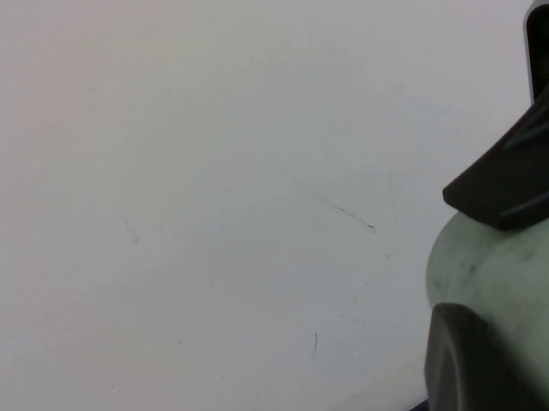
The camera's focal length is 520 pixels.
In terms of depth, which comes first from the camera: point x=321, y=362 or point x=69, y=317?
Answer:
That would be point x=69, y=317.
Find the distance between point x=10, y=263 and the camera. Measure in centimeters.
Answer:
Roughly 45.7cm from the viewpoint.
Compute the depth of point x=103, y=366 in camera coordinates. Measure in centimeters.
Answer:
About 50.1cm from the camera.
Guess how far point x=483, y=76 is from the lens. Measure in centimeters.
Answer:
Depth: 66.3cm.
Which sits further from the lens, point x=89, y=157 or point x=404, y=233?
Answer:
The farther one is point x=404, y=233.
